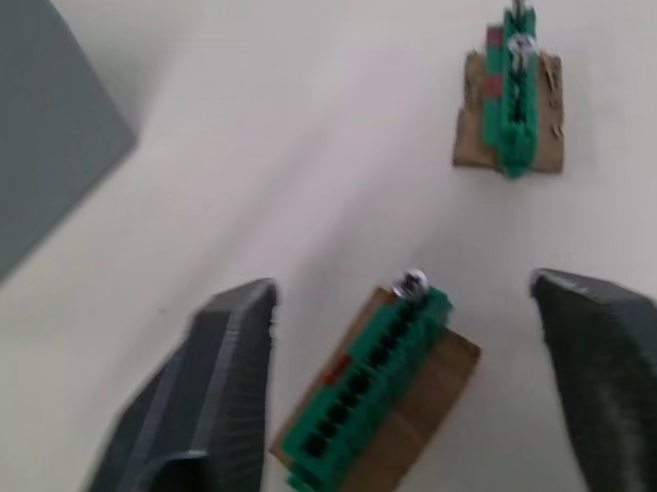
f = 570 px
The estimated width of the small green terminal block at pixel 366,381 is 1.4 cm.
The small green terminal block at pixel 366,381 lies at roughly 11.1 cm from the camera.
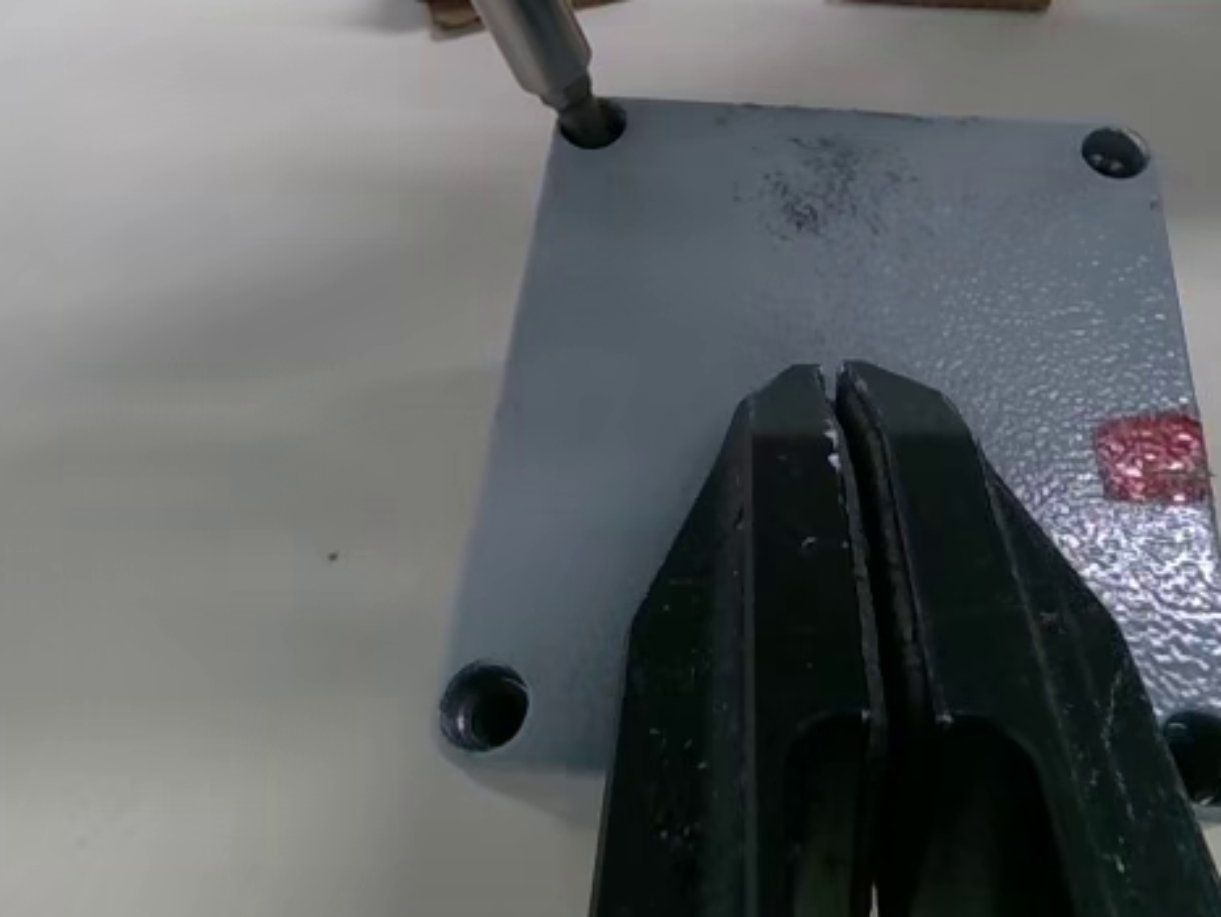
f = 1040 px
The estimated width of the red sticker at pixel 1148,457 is 1.1 cm.
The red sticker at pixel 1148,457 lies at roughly 9.8 cm from the camera.
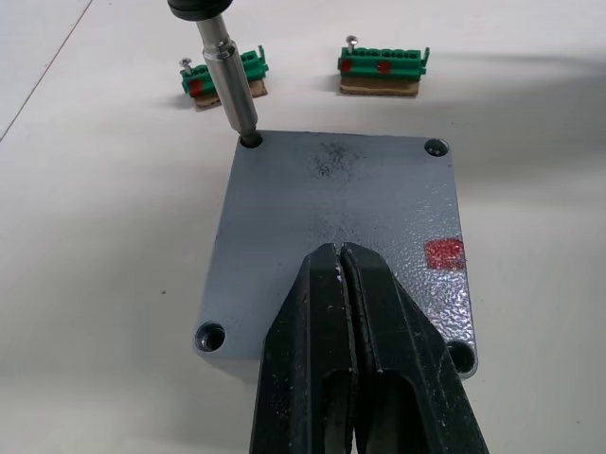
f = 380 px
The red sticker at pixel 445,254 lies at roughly 10.3 cm from the camera.
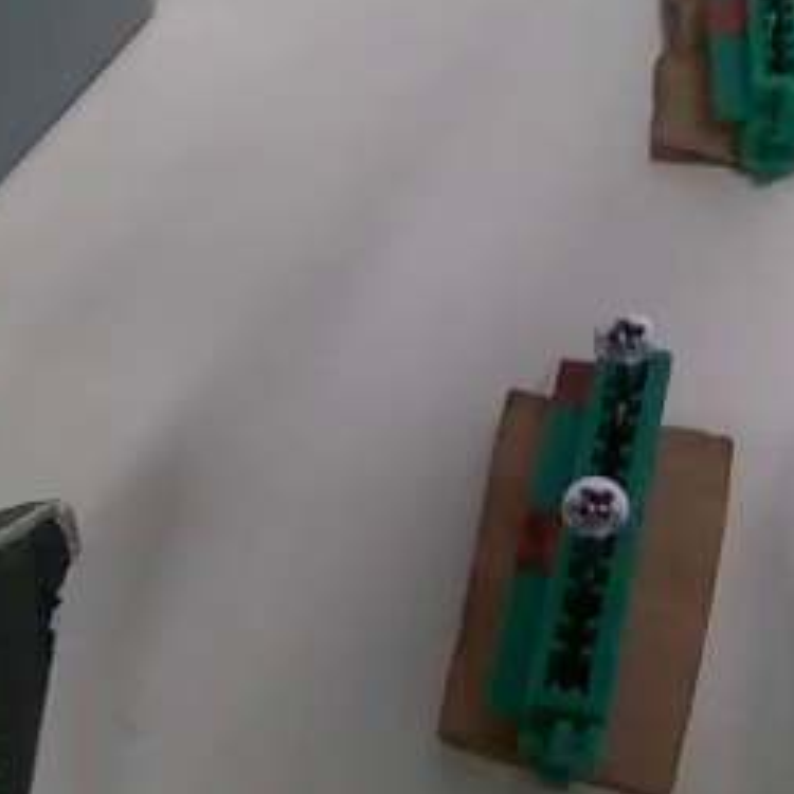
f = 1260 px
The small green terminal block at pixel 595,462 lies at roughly 13.1 cm from the camera.
